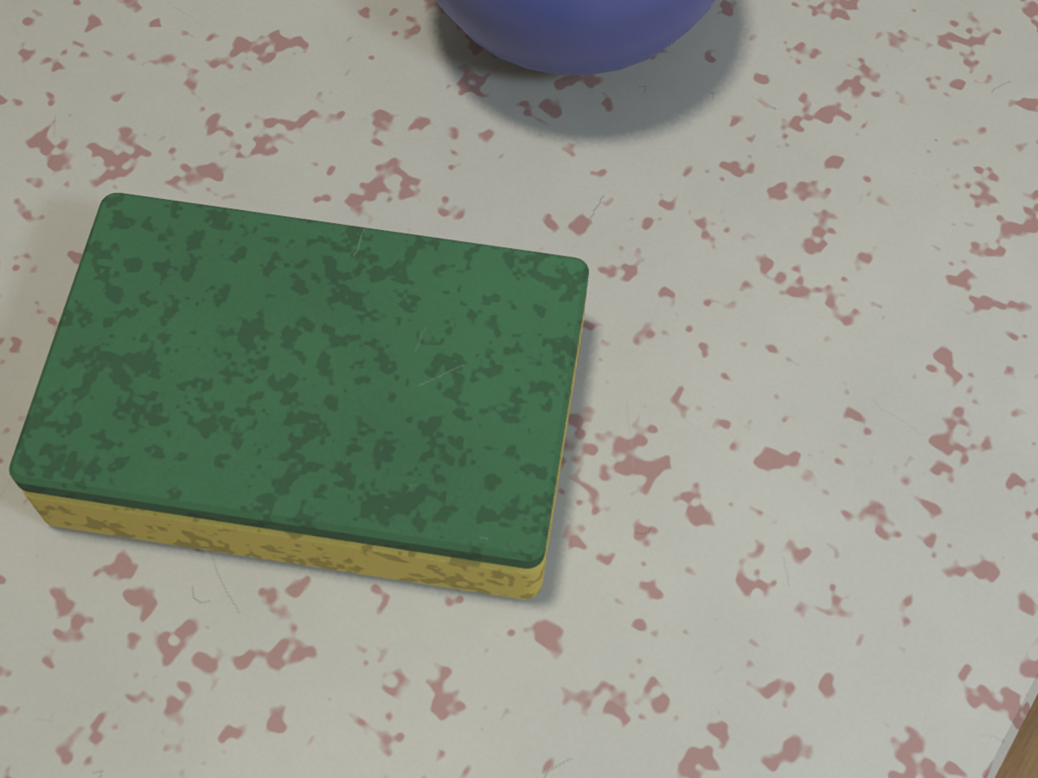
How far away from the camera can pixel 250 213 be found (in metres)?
0.284

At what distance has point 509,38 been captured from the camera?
11.67 inches

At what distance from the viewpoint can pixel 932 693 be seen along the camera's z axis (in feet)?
0.878

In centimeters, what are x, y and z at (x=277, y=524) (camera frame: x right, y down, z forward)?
(-4.3, 2.4, 25.7)

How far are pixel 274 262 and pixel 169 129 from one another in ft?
0.207

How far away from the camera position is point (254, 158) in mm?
319

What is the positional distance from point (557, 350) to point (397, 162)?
7.3cm

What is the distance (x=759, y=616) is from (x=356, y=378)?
0.088 meters

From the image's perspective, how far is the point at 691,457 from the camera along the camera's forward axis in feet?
0.946

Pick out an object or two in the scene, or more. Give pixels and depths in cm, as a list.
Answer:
- sponge (309, 394): 26.6 cm

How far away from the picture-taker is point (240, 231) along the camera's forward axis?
0.282 metres

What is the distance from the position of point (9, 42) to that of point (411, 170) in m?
0.100

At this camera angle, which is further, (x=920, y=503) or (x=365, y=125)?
(x=365, y=125)

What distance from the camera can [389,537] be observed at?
25.5cm

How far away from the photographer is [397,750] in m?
0.261

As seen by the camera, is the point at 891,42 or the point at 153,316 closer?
the point at 153,316

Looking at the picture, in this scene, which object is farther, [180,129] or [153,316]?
[180,129]

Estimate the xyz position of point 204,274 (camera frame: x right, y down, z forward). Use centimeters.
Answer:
(-6.0, -2.2, 27.8)
